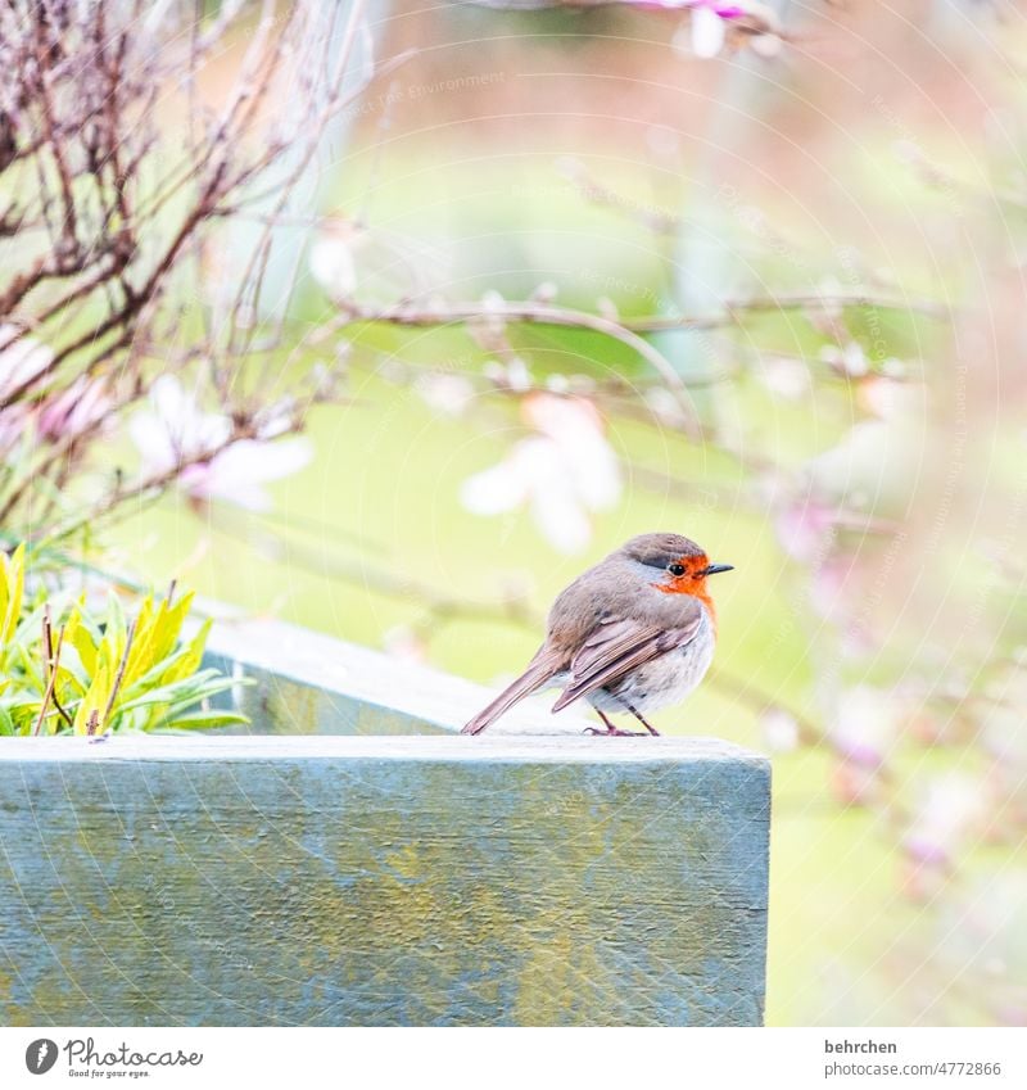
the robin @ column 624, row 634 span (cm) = 14
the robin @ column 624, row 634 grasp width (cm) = 7
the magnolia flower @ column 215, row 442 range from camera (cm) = 123
